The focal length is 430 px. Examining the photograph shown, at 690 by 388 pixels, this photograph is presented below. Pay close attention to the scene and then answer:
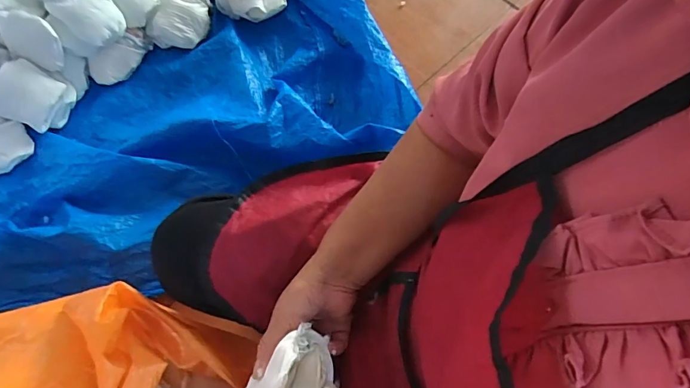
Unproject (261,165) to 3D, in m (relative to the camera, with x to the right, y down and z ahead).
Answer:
(-0.174, -0.060, 0.882)

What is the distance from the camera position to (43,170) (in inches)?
34.65

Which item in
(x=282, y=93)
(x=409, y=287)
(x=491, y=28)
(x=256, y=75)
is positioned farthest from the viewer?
(x=491, y=28)

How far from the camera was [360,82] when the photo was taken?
3.410 feet

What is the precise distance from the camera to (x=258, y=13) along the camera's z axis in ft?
3.46

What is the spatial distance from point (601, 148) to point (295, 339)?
0.30 metres

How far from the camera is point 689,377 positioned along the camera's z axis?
0.14 meters

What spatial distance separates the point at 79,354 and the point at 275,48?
0.79m

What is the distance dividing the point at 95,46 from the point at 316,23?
1.657 feet

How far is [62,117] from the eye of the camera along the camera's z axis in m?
0.95

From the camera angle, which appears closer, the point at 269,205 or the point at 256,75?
the point at 269,205

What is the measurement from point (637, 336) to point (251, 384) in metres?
0.35

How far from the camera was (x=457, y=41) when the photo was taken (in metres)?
1.15

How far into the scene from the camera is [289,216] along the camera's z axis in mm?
470

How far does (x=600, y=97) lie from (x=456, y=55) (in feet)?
3.23

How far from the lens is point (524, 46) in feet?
0.95

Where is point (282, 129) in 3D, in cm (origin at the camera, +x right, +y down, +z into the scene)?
(-13.0, -13.4, 87.5)

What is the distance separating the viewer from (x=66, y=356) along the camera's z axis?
54.3 centimetres

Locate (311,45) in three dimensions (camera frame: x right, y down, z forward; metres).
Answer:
(-0.083, -0.366, 1.041)

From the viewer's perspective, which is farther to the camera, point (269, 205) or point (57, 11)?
point (57, 11)

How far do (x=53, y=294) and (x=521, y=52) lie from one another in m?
0.93

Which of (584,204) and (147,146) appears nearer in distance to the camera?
(584,204)

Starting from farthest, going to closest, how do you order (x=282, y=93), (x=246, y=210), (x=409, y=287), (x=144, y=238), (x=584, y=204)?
(x=282, y=93), (x=144, y=238), (x=246, y=210), (x=409, y=287), (x=584, y=204)
